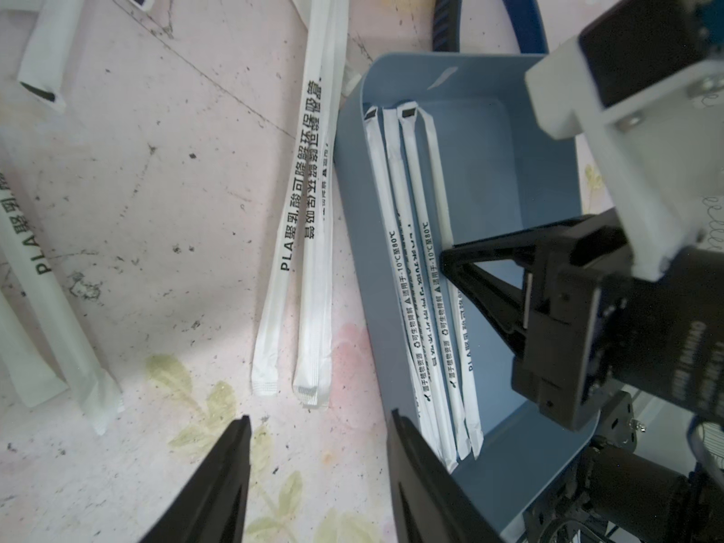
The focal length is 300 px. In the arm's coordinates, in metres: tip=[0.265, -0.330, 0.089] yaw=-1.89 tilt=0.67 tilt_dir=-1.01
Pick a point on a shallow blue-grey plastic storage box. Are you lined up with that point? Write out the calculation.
Shallow blue-grey plastic storage box: at (512, 183)
Spot straight below the gripper: (259, 372)
Offset right in the picture ≈ 0.209 m
Offset up in the picture ≈ 0.119 m
Picture right, in the arm's axes = (cos(yaw), sin(yaw)) = (cos(-1.89), sin(-1.89)) = (-0.314, -0.949)
Picture up, in the arm's axes = (-sin(yaw), cos(yaw)) = (0.949, -0.314)
Move = offset right × picture right + offset up × picture up = 0.209 × (-0.314, -0.949) + 0.119 × (0.949, -0.314) = (0.047, -0.236) m
Goal = tip + move = (0.265, -0.330) + (0.047, -0.236) = (0.312, -0.566) m
Distance to move = √(0.047² + (-0.236)²) = 0.241 m
Lined up (within 0.02 m)? 0.241 ≥ 0.02, so no
